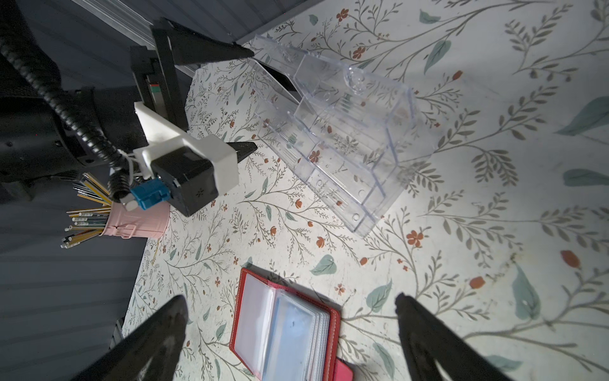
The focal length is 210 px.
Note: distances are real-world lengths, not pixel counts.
- point <500, 186>–point <486, 340> distance: 10.3 centimetres
- depth at point <68, 132>: 15.1 centimetres
- point <486, 340> camera distance: 14.9 centimetres
- shallower of point <329, 215> and point <253, 159>: Point <329, 215>
- point <500, 186> depth estimate: 16.0 centimetres
- 3D dist point <163, 44> to point <68, 132>: 9.0 centimetres
- farther one between point <475, 161> and point <163, 44>: Point <475, 161>
